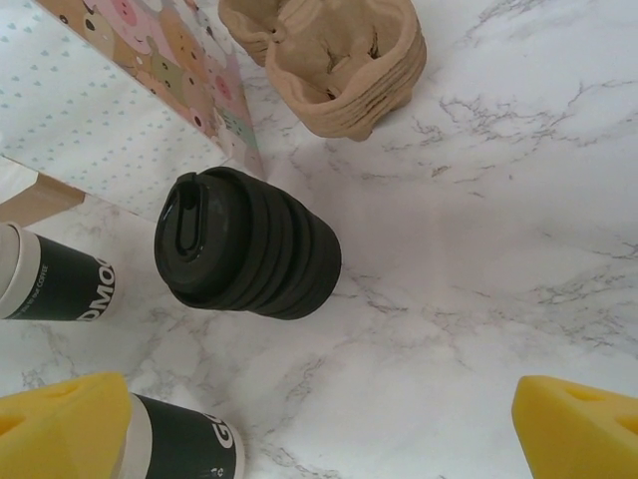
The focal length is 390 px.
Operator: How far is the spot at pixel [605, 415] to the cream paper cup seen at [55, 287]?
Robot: ~40.2 centimetres.
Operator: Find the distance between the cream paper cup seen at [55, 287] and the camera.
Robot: ~35.0 centimetres.
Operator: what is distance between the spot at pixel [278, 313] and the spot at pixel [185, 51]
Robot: ~23.1 centimetres.
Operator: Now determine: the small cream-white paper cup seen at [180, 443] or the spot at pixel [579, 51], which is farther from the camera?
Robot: The spot at pixel [579, 51].
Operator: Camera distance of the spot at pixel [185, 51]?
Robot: ~32.7 centimetres.
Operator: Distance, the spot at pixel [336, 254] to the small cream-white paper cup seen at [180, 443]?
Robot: ~16.2 centimetres.
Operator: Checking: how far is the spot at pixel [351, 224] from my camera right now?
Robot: ~31.3 centimetres.
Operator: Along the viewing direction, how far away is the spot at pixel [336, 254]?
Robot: ~30.0 centimetres.
